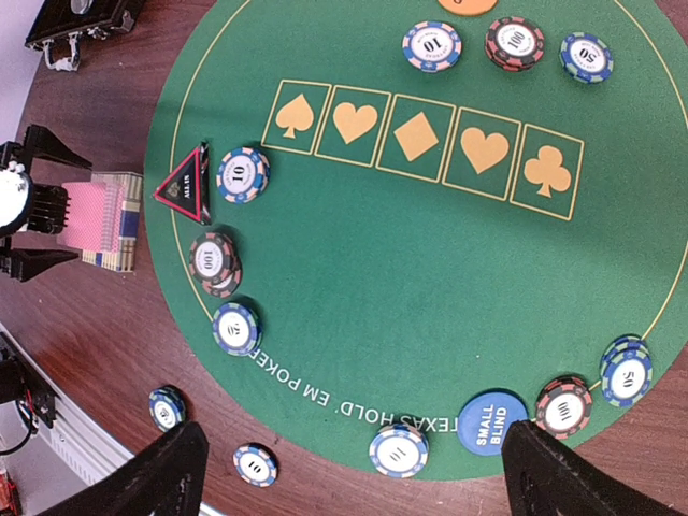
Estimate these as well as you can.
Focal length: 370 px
Question: Range to the spot at pixel (284, 280)? Answer in centimetres.
Answer: 25.6 cm

Question: Distance from the spot at pixel (284, 280) to the spot at pixel (348, 391)? Answer in centimetres.
Answer: 9.1 cm

Question: Work out whether the spot at pixel (615, 389) or the spot at pixel (212, 124) is the more distant one.
Answer: the spot at pixel (212, 124)

Question: Of the spot at pixel (348, 391) and the spot at pixel (545, 173), is the latter farther from the camera? Write 1 for yes and 0 for no.
Answer: 0

Question: Camera distance of the spot at pixel (431, 493)? Answer in centimetres.
Answer: 22.9 cm

Question: From where this photo was taken, how far away is the spot at pixel (584, 44)? Answer in centimetres.
Answer: 18.7 cm

Question: Length of the straight line joining the spot at pixel (584, 44) and the spot at pixel (615, 389)? Answer in centimetres.
Answer: 23.4 cm

